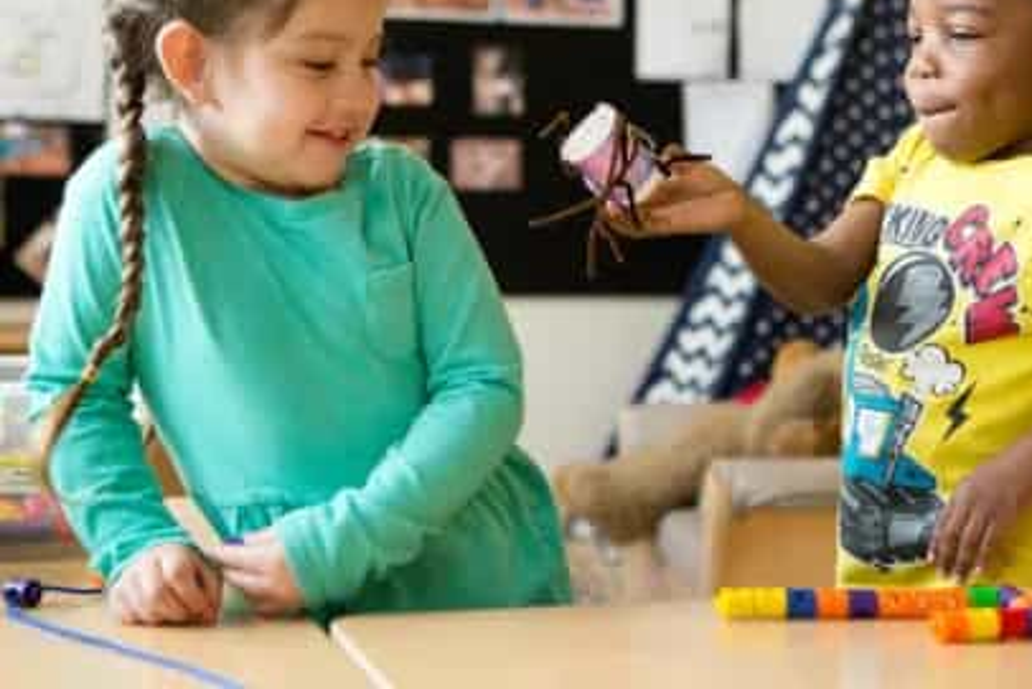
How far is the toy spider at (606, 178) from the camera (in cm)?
130.4
